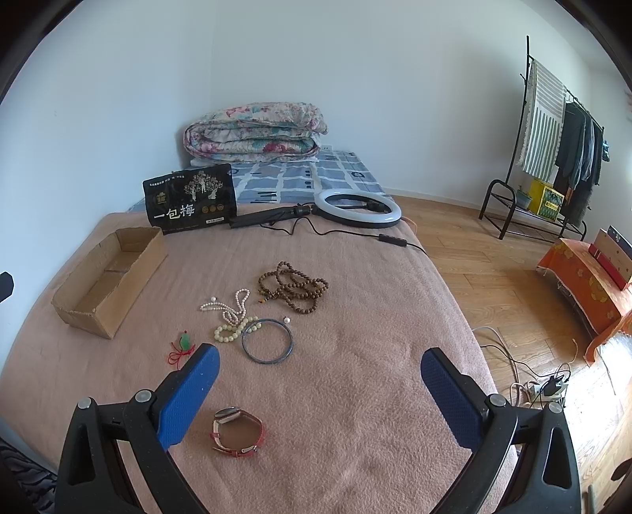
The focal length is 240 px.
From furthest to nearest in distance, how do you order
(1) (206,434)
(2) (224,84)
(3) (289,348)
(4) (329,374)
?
(2) (224,84) → (3) (289,348) → (4) (329,374) → (1) (206,434)

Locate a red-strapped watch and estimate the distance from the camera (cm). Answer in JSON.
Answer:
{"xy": [236, 433], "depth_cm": 21.7}

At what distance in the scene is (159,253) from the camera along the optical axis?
1.396 feet

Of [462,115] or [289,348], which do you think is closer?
[289,348]

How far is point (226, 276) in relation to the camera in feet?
1.390

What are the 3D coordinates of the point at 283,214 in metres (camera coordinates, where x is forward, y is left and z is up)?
(0.592, 0.088, 0.151)

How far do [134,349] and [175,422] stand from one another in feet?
1.048

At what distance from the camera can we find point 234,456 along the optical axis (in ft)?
0.612

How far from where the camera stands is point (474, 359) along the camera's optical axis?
0.309 metres

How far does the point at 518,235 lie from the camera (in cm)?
150.5

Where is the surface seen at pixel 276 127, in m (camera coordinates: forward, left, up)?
(1.041, 0.209, 0.731)

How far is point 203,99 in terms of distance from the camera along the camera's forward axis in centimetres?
113.7

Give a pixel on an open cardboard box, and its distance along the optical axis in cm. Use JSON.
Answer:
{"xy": [110, 276], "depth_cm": 38.2}

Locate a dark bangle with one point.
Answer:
(268, 339)

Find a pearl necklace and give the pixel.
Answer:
(229, 312)

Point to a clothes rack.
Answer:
(553, 131)

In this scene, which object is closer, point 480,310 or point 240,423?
point 240,423

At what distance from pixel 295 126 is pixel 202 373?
1203mm

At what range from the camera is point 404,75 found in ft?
3.912

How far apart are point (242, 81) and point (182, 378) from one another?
1.803 meters

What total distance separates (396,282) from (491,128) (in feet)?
6.491

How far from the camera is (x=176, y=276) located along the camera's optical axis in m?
0.411
